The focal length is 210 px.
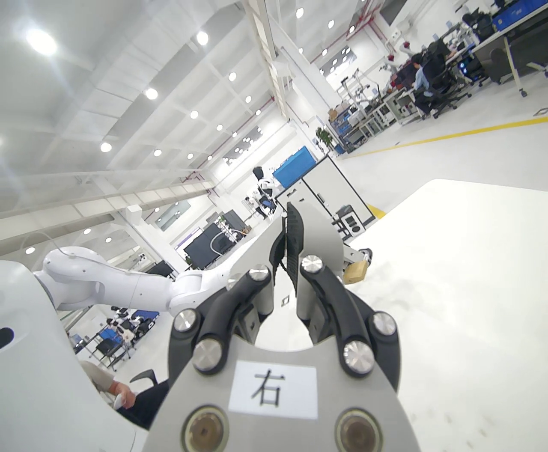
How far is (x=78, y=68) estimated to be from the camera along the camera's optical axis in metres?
2.344

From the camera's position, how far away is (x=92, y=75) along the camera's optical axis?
2511 mm

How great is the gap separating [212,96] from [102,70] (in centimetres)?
231.7

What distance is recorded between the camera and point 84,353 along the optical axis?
12.722ft

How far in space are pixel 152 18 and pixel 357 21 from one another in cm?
512.7

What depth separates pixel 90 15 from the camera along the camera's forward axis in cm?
199.9

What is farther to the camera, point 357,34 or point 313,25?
point 357,34

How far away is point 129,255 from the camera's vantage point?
206.92 inches

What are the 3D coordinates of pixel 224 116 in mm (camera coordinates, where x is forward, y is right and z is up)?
(5321, -1204, 2581)

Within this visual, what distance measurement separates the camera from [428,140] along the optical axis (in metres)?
2.949

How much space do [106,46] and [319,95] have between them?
3.826m

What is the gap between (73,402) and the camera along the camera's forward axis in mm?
286

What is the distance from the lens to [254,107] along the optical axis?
233.27 inches

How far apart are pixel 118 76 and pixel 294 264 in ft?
12.981

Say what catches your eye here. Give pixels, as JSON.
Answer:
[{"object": "padlock", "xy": [355, 271]}]

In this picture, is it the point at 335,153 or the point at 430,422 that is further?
the point at 335,153

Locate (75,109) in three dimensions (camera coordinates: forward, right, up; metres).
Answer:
(2.691, -2.728, 1.473)

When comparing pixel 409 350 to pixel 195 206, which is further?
pixel 195 206
